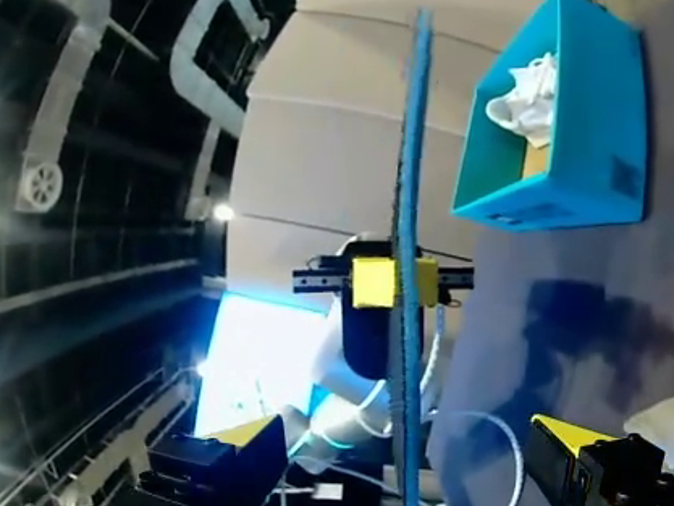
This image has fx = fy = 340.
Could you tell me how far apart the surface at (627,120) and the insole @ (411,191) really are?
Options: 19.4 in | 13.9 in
13.9 in

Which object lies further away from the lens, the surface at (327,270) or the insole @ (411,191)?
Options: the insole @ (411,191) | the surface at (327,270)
the surface at (327,270)

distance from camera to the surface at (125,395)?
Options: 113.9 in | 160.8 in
160.8 in

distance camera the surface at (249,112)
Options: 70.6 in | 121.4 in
70.6 in

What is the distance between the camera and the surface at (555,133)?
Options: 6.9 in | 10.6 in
10.6 in

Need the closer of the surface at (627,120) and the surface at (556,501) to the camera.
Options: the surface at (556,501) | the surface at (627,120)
the surface at (556,501)

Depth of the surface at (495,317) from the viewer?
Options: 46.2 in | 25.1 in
25.1 in

